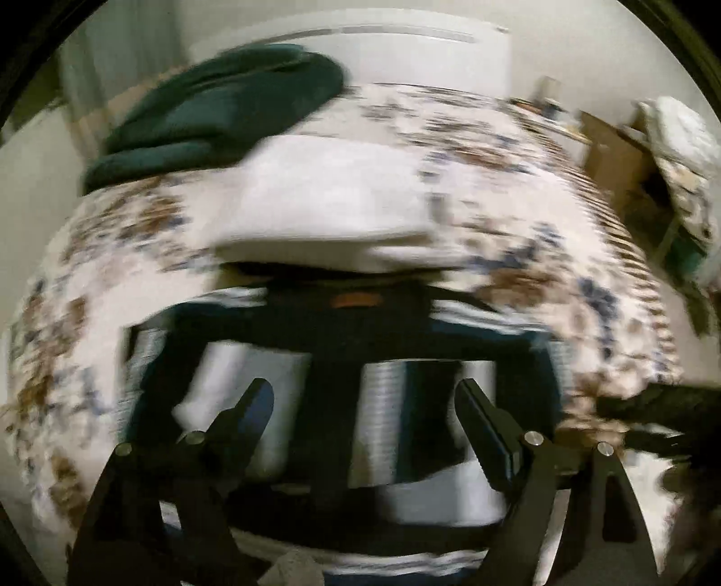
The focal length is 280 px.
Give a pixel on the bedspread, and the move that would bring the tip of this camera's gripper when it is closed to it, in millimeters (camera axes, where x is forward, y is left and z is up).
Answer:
(517,189), offset (295, -293, 252)

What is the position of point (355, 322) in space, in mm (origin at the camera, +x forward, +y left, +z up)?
(275, 6, -18)

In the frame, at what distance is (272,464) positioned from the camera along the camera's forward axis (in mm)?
196

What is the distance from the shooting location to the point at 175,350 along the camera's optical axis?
254mm

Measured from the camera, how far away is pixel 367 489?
18.3cm

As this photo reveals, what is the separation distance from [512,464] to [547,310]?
286 millimetres

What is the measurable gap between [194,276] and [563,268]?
0.531 m

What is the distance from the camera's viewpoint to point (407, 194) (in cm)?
28.4

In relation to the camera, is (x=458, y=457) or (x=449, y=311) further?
(x=449, y=311)

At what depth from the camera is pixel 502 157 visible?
19.76 inches

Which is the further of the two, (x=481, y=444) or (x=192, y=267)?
(x=192, y=267)

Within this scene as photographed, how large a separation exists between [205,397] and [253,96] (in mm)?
621

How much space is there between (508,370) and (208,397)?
11.41 inches

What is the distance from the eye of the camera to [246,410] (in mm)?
87

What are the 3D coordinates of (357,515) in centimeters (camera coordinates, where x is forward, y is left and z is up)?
(16.8, 0.3, -16.2)

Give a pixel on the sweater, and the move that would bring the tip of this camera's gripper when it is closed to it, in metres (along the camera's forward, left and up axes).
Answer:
(406, 360), offset (0.118, -0.041, -0.016)

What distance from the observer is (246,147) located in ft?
1.514

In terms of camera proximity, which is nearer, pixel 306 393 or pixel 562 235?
pixel 306 393

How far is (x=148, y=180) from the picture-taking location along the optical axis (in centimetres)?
48.6
